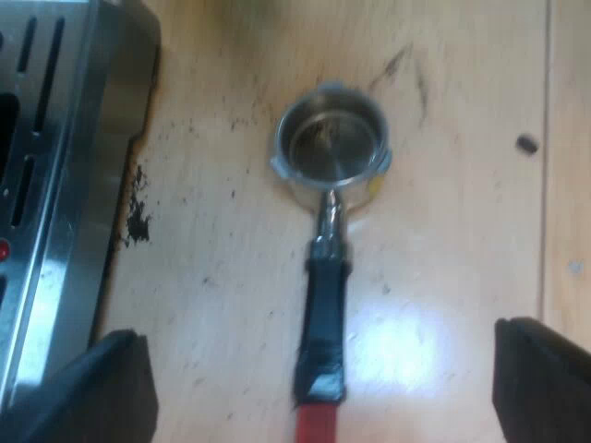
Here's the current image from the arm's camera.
the dark handle at (319, 382) breadth (mm) = 20
max dimension of the dark handle at (319, 382) (mm) = 71
